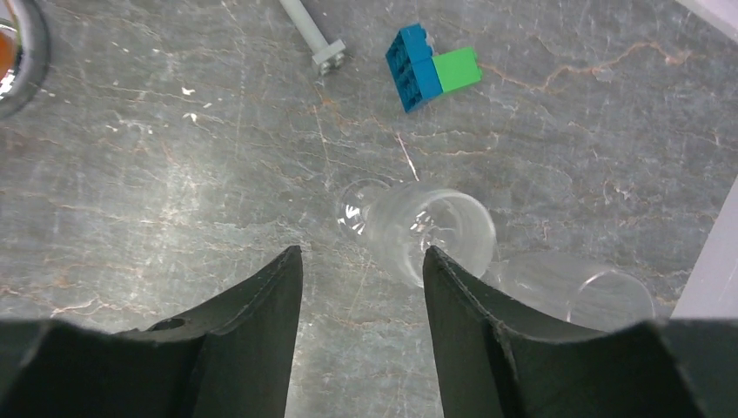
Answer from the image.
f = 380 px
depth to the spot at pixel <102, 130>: 35.0 cm.
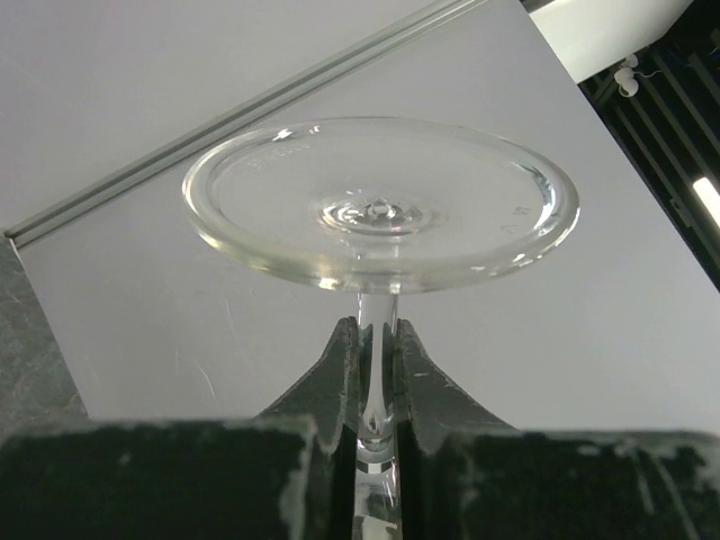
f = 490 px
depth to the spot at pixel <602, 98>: 239.2 cm.
